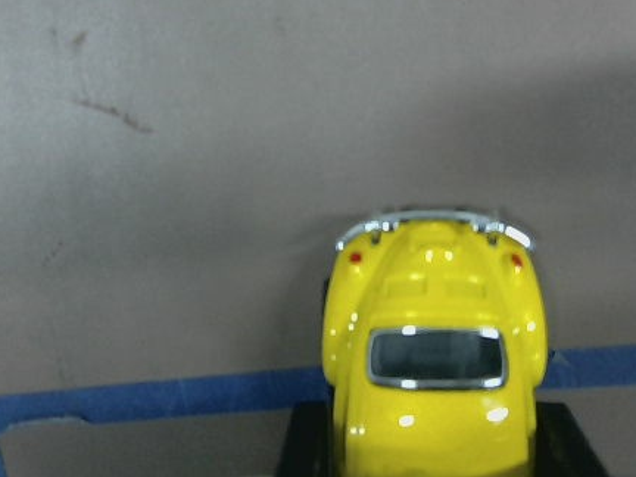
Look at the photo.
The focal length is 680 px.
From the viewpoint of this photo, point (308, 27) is 151 millimetres away.
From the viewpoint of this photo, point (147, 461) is 183 millimetres away.
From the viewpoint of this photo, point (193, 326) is 172 millimetres away.
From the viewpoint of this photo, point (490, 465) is 132 millimetres away.
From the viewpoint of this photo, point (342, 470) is 141 millimetres away.
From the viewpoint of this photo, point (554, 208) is 154 millimetres away.
